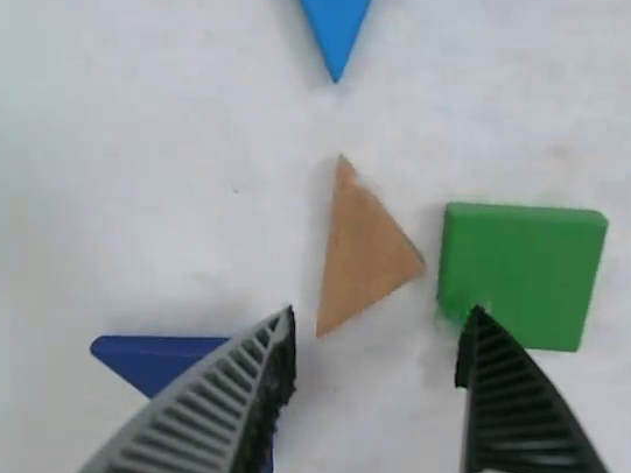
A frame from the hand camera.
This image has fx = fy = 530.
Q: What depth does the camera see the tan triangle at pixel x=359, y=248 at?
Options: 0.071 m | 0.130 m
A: 0.130 m
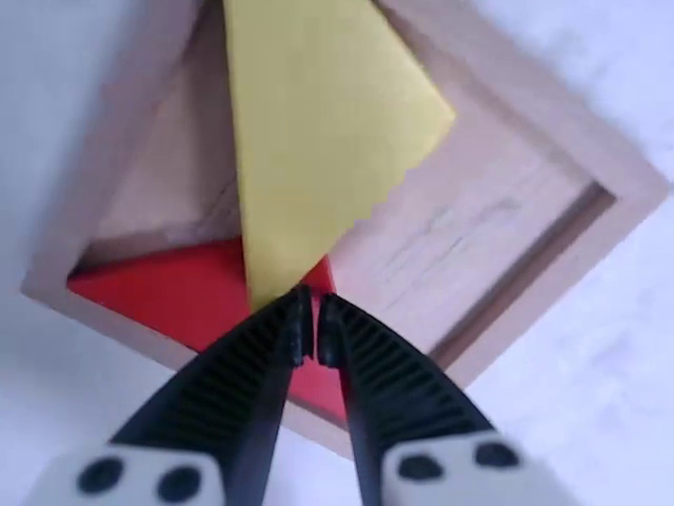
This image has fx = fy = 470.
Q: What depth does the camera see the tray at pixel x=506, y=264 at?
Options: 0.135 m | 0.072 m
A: 0.135 m
